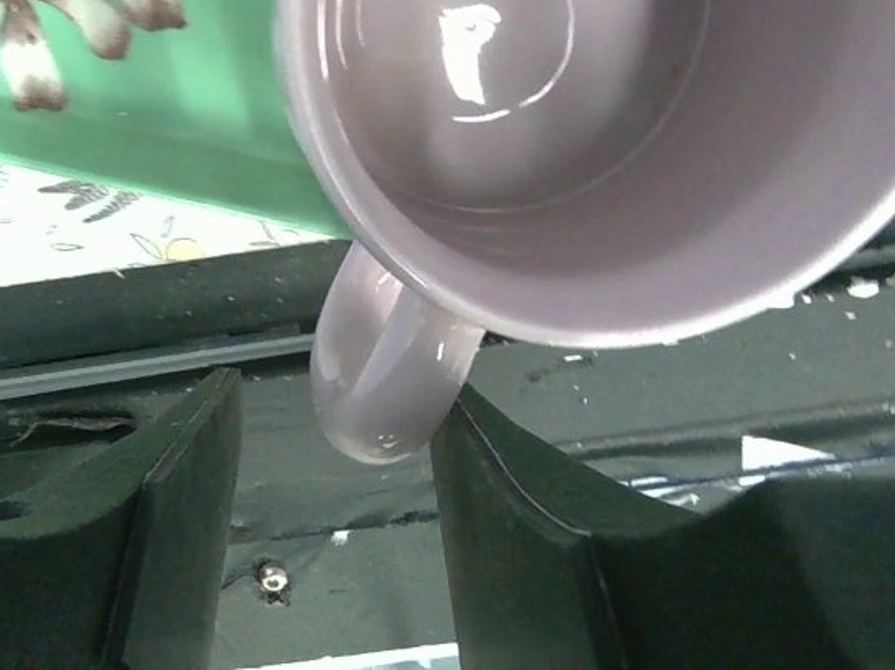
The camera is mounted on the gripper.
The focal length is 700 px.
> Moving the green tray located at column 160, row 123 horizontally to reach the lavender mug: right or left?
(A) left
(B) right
(B)
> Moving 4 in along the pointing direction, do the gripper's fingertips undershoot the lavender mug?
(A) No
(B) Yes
(A)
